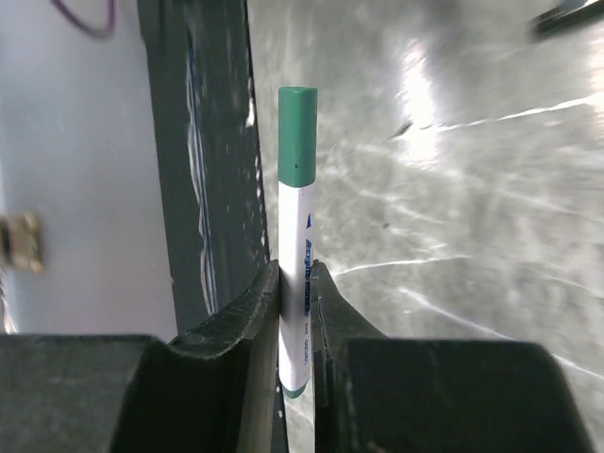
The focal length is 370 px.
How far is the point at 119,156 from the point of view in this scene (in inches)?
15.14

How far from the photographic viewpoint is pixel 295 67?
26.9 centimetres

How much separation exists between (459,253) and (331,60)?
0.153m

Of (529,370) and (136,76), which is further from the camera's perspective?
(136,76)

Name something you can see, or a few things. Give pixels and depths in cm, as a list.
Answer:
- green cap [297,137]: 12.0 cm

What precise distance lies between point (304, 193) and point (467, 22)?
158 millimetres

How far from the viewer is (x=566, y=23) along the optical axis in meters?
0.183

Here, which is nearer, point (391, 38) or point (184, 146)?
point (391, 38)

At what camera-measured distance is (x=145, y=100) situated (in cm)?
35.4

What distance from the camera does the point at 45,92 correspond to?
46.0 centimetres

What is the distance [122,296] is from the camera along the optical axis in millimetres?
405

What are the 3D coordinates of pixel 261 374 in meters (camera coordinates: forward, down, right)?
(0.087, 0.035, -0.011)

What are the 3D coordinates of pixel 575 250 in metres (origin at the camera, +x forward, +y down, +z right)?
(0.190, 0.013, 0.137)

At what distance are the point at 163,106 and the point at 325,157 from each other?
177 mm

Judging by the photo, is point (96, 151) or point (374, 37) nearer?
point (374, 37)

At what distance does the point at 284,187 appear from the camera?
13.0cm

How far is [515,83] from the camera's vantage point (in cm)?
19.8

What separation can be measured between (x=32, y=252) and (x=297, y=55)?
459 millimetres
